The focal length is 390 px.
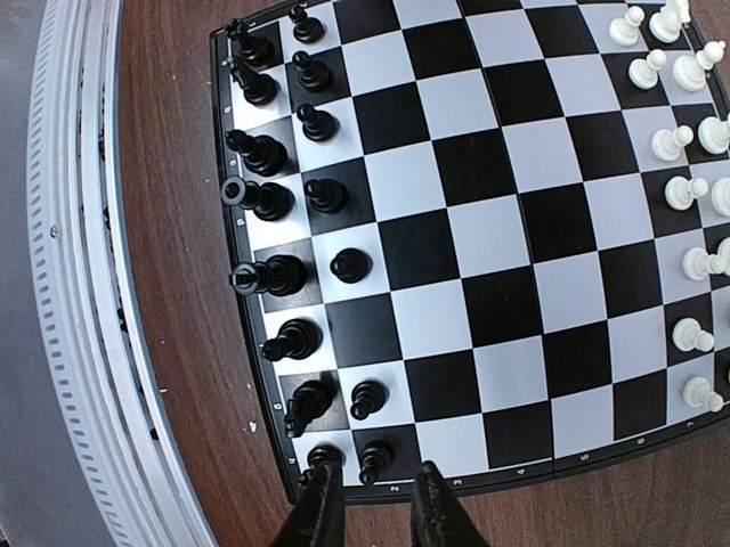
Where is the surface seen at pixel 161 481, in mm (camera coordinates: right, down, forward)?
(-151, 152, 223)

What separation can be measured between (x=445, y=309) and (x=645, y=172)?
0.116m

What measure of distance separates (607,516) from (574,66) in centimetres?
24.6

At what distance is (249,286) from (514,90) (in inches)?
5.71

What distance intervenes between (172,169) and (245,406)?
0.150 m

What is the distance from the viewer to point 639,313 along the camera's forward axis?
0.487 ft

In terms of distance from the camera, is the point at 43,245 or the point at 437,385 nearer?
the point at 437,385

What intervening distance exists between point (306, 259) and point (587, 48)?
6.91 inches

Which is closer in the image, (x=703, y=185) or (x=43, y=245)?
(x=703, y=185)

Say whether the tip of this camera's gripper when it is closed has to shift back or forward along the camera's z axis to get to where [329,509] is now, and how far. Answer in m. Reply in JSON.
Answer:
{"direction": "back", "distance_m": 0.023}

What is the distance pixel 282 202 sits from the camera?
17.6 centimetres

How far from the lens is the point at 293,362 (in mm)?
181

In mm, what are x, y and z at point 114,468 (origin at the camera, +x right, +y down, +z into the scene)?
(-201, 156, 231)

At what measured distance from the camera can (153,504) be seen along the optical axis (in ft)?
0.742

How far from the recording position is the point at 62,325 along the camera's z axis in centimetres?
23.6

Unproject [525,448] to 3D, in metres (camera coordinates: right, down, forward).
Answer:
(0.073, 0.084, 0.161)

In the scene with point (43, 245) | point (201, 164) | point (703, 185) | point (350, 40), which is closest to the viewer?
point (703, 185)

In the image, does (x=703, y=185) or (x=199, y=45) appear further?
(x=199, y=45)

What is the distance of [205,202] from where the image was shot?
208mm

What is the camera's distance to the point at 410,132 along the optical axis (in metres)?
0.168

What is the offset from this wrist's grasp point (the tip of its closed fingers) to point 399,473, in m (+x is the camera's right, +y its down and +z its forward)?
(0.013, 0.045, 0.081)

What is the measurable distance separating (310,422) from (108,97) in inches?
10.55

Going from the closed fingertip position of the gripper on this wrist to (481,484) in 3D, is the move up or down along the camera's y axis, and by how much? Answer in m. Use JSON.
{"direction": "down", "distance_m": 0.051}

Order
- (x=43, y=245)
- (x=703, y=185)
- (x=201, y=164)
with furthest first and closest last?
(x=43, y=245) → (x=201, y=164) → (x=703, y=185)

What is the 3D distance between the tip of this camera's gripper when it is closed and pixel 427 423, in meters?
0.083

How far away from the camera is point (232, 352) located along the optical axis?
0.207 metres

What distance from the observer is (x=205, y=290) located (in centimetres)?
20.9
